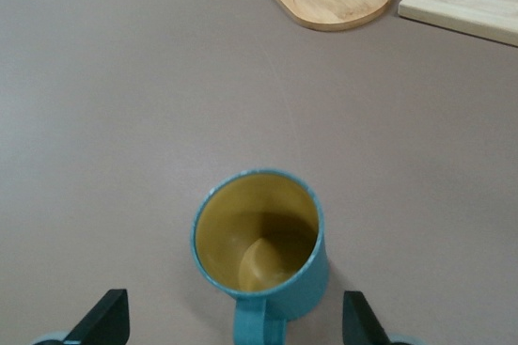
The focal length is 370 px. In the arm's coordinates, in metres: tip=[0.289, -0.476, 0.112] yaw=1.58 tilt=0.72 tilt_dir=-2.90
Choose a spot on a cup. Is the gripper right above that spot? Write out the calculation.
Cup: at (259, 224)
Going straight down, the gripper lands at: (256, 332)
Error right in the picture ≈ -0.007 m
Error up in the picture ≈ 0.089 m
Picture right, in the arm's axes = (cos(yaw), sin(yaw)) = (cos(1.58), sin(1.58)) = (-0.009, 1.000)
Picture up, in the arm's axes = (-sin(yaw), cos(yaw)) = (-1.000, -0.009)
Move = error right * picture right + error up * picture up = -0.007 * (-0.009, 1.000) + 0.089 * (-1.000, -0.009) = (-0.089, -0.008) m
Target = tip + move = (0.289, -0.476) + (-0.089, -0.008) = (0.200, -0.484) m
Length of the move = sqrt((-0.089)^2 + (-0.008)^2) = 0.089 m
Lined up (within 0.02 m)? 0.089 >= 0.02, so no
